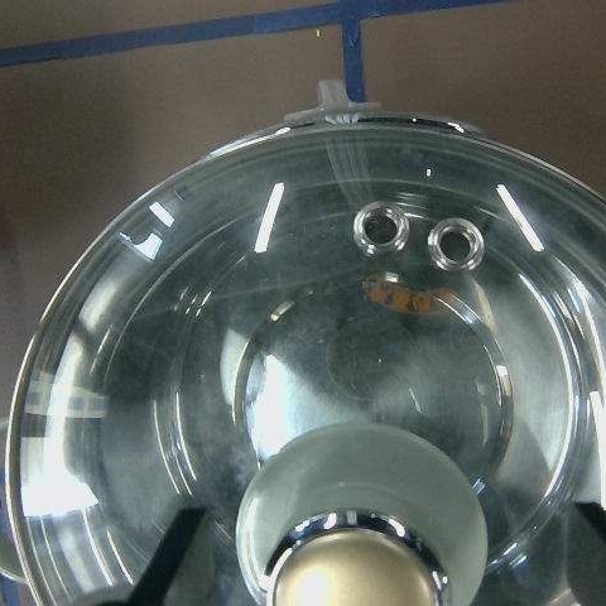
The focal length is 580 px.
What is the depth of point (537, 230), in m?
0.195
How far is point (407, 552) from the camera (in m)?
0.133
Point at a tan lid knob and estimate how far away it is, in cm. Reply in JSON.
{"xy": [346, 567], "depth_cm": 13.0}
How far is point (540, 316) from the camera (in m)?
0.236
